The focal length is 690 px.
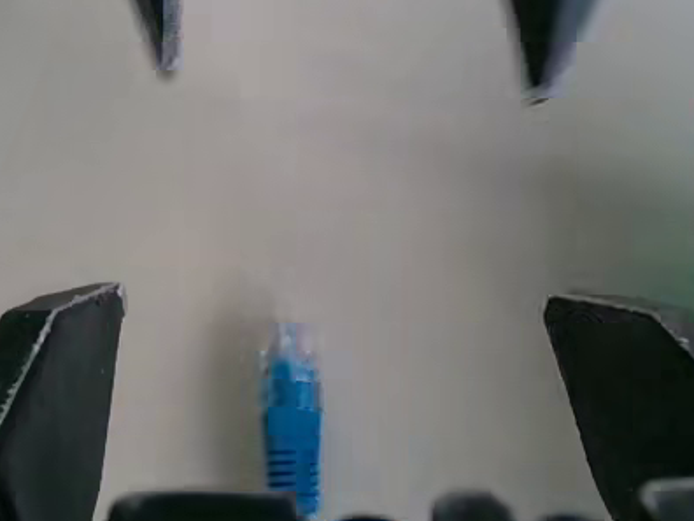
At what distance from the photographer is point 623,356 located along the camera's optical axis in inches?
3.17

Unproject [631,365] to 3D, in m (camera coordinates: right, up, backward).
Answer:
(0.031, -0.012, -0.079)

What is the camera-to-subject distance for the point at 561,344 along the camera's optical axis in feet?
0.324

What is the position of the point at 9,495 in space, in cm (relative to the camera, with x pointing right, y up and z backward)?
(-2.9, -2.0, -5.7)

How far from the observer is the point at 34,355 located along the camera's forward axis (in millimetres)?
65

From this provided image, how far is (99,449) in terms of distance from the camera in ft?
0.267

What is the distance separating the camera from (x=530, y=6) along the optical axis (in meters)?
0.109

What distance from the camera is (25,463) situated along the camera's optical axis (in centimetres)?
6.0

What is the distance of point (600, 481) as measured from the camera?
0.085m

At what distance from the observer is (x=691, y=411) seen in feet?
0.225

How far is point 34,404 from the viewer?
0.063 metres
